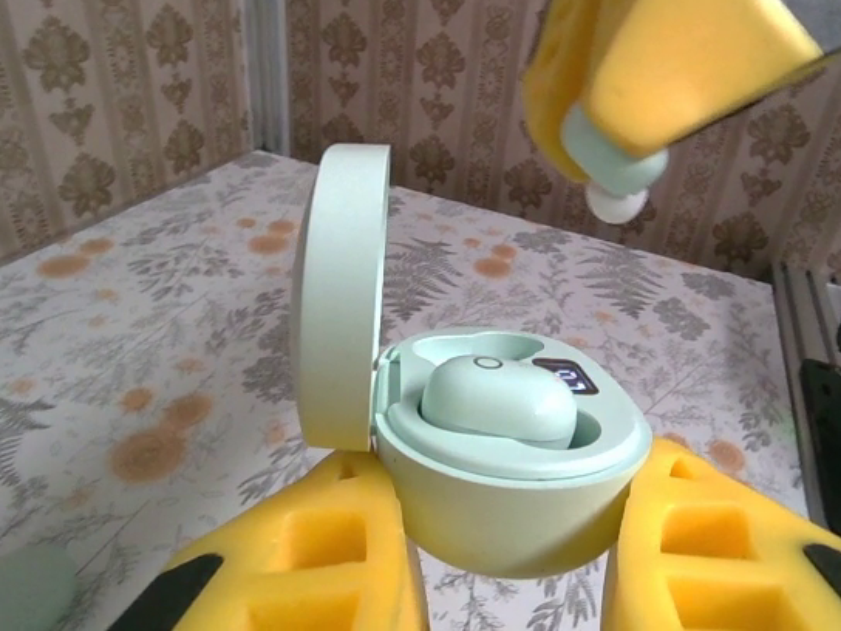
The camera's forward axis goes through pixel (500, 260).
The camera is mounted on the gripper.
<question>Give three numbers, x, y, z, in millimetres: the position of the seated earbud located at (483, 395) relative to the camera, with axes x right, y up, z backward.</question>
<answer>(-2, -17, -76)</answer>
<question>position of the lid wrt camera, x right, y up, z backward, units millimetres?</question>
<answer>(-19, -9, -73)</answer>
